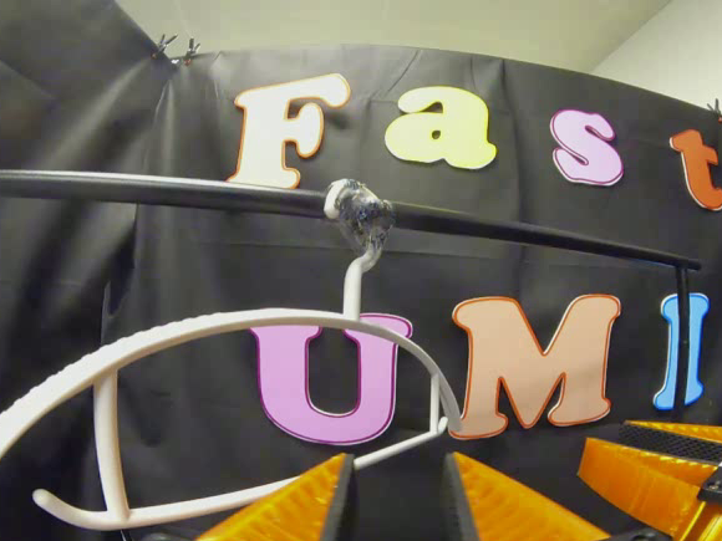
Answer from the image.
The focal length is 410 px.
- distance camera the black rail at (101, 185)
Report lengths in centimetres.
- About 15.4 centimetres
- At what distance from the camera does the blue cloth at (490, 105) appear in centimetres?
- Not visible
